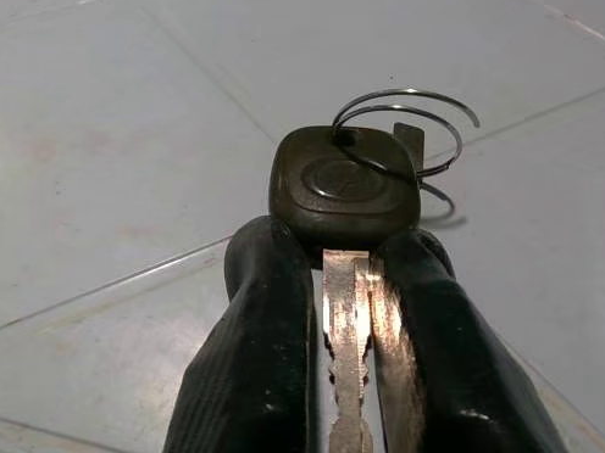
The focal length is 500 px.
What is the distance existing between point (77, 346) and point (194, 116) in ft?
0.22

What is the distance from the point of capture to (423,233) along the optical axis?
0.11 m

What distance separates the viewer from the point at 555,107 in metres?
0.14

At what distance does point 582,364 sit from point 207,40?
131mm

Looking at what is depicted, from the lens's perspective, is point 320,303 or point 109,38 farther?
point 109,38

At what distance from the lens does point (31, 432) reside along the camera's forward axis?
8.3cm

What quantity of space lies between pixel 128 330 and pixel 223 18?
109mm

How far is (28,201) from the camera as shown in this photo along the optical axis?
0.373 feet

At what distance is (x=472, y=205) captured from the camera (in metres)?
0.12

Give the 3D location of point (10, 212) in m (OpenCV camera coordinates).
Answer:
(-0.068, -0.003, 0.112)

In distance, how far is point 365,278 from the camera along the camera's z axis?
0.334 ft

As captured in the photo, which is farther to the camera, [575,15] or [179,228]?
[575,15]

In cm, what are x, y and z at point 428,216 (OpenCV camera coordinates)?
(2.9, -0.2, 11.2)

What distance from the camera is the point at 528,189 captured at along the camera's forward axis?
120 mm

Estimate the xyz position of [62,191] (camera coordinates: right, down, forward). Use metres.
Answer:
(-0.057, -0.008, 0.116)

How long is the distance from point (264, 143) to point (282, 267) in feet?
0.14

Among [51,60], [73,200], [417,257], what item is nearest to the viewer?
[417,257]

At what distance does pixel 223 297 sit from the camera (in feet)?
0.33

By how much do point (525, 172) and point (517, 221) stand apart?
0.02 metres

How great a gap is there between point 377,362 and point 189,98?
8.7cm

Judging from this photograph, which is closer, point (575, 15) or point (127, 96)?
point (127, 96)

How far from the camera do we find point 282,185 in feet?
0.38

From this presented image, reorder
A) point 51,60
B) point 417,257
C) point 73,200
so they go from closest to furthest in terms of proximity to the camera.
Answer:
point 417,257 < point 73,200 < point 51,60
